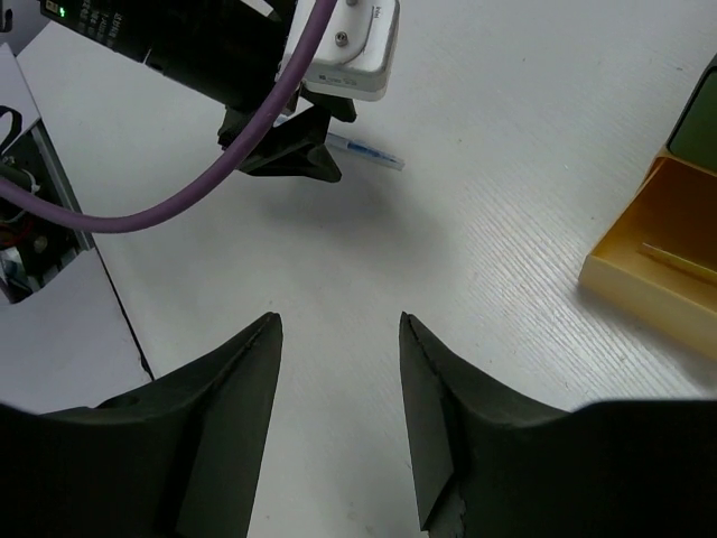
Estimate depth: point 333,184. Roughly is fine.
Answer: about 387 mm
Calculate the distance from point 333,184 to point 350,498. Roughly is fine.
Answer: about 252 mm
Of point 574,281 and point 336,181, which has the smaller depth?
Answer: point 574,281
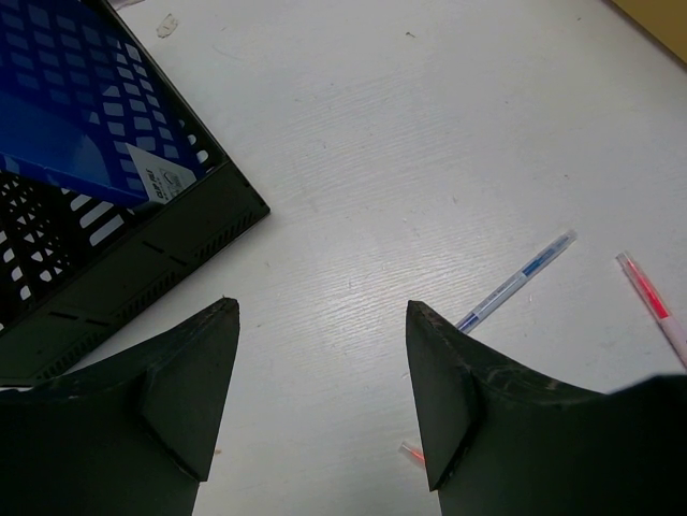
Estimate depth: point 148,296. Roughly is fine.
Answer: about 358 mm
Calculate the distance from point 148,296 to point 556,328. Roughly is fine.
Answer: about 327 mm
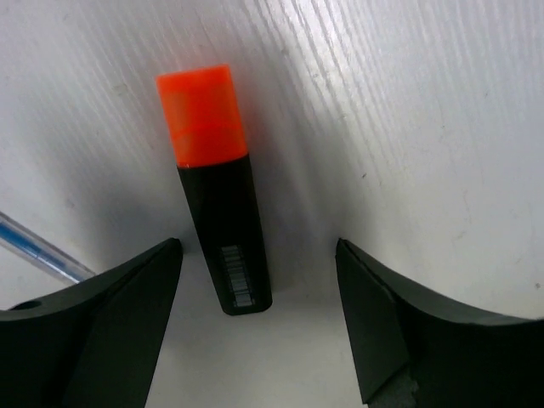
Estimate depth: point 287,204. Roughly is fine.
Answer: about 143 mm
Calculate the distance from point 406,269 to point 455,109. Roughly is fine.
Answer: about 74 mm
